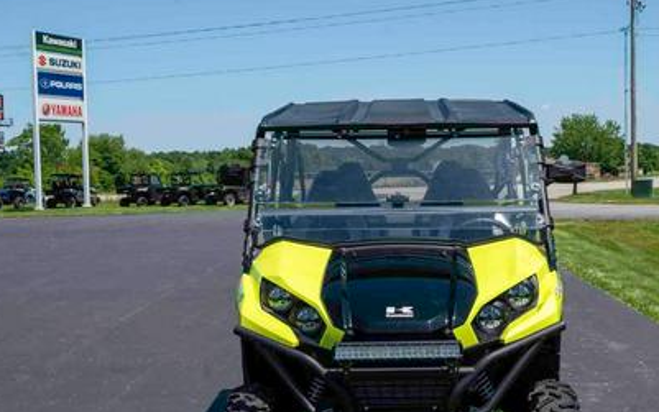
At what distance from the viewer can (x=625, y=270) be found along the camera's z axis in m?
15.6

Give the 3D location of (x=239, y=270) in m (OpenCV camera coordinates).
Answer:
(-1.56, 1.12, 16.18)

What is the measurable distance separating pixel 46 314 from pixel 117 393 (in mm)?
4695

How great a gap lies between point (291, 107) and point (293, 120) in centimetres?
41

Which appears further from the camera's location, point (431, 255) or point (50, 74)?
point (50, 74)

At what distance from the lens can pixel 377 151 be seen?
5.40 m

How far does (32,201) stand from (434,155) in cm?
4855

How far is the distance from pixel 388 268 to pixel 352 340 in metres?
0.44

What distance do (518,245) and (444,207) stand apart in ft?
2.48

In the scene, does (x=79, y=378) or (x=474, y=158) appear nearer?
(x=474, y=158)

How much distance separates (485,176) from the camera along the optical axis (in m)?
5.32

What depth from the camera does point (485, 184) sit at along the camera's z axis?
532cm

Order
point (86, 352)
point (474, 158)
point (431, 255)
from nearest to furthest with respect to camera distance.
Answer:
1. point (431, 255)
2. point (474, 158)
3. point (86, 352)

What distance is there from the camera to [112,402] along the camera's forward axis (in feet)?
23.9

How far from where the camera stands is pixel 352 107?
5697 millimetres

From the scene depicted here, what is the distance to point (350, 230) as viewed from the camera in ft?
16.9

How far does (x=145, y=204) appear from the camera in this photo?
5321 centimetres

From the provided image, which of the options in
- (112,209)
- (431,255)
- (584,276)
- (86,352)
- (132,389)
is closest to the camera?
(431,255)

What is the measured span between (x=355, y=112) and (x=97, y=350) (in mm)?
5047

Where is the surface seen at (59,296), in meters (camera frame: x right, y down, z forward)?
(-3.88, 1.31, 13.61)

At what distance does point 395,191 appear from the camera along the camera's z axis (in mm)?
5345

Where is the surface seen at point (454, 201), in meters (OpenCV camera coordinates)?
(0.73, -0.03, 5.32)
